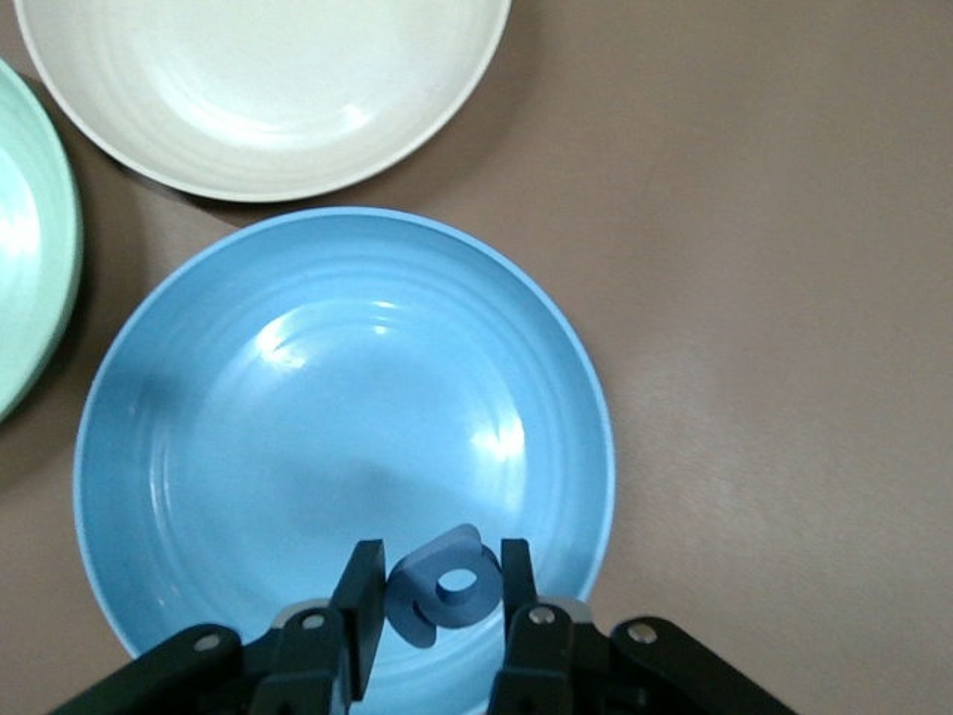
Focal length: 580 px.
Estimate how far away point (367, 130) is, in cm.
24.3
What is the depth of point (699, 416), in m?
0.241
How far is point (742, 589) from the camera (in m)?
0.235
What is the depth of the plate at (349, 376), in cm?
21.2
